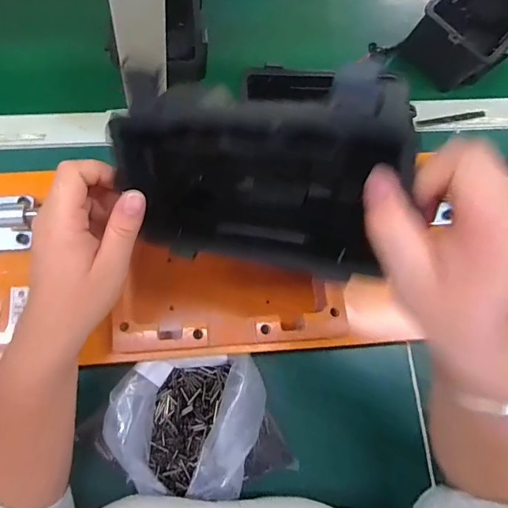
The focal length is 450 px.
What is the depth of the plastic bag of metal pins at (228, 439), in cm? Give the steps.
Edges: (101, 434), (281, 434)
Real size: about 16.7 cm
Apparent size = 281 - 101 = 180 px
Depth = focal length * real size / apparent size = 450 * 16.7 / 180 = 41.8 cm
